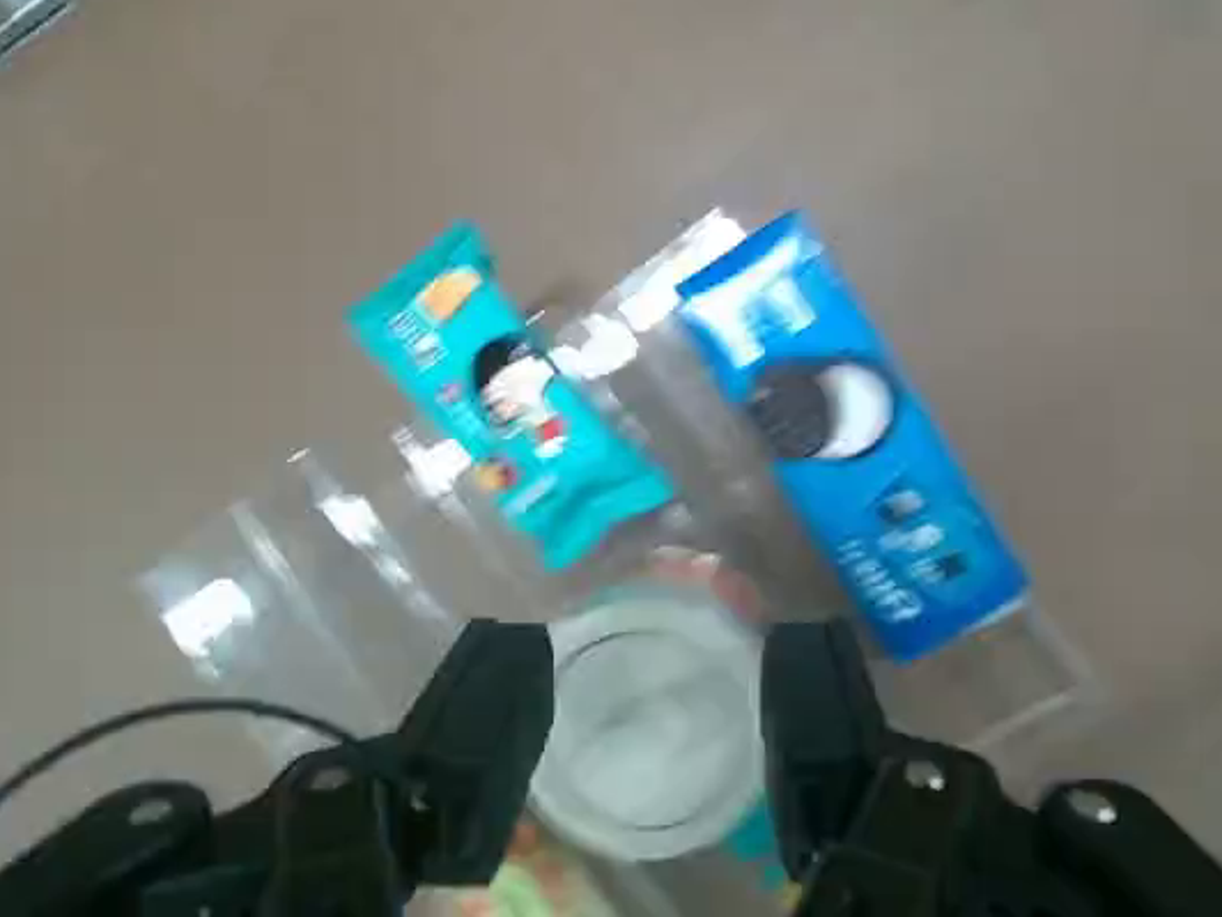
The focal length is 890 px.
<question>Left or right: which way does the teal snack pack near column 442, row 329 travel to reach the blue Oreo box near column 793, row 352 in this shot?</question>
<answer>Right.</answer>
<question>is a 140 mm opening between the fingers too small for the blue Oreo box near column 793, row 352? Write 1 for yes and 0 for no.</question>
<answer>0</answer>
